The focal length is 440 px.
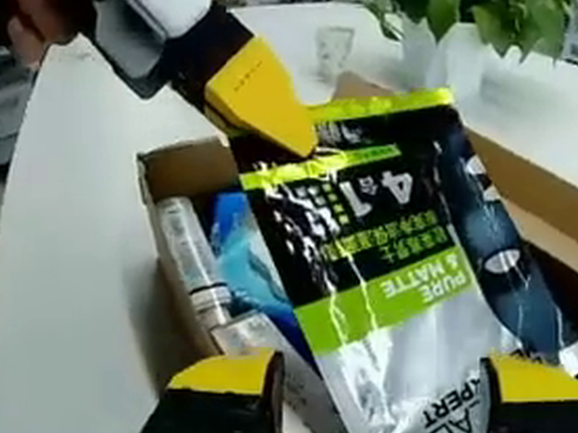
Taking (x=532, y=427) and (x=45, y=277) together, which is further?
(x=45, y=277)

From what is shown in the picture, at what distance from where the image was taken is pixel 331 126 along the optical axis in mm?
173

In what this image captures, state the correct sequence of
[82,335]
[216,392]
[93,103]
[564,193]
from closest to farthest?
[216,392], [82,335], [564,193], [93,103]

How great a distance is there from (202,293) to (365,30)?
3.489 ft

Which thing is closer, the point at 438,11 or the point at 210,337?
the point at 210,337

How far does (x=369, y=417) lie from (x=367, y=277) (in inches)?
1.99

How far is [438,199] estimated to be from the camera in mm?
173

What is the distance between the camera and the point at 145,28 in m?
0.144

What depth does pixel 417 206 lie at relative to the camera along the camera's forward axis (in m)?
0.170

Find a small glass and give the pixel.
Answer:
(334, 51)

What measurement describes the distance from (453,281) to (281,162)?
79mm

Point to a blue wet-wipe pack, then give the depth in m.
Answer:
(239, 239), 0.313 m

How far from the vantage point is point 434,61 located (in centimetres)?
61.2

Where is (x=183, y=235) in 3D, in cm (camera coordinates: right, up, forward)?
(-6.8, -1.3, 28.1)

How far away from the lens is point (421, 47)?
0.616 metres

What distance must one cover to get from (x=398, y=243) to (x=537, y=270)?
2.50 inches

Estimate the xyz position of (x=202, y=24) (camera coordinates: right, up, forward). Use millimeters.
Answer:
(-32, 64, 140)

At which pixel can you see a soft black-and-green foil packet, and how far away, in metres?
(373,260), 0.159 metres

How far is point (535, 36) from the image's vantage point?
20.91 inches

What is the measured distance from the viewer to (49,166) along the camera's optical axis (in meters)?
0.471
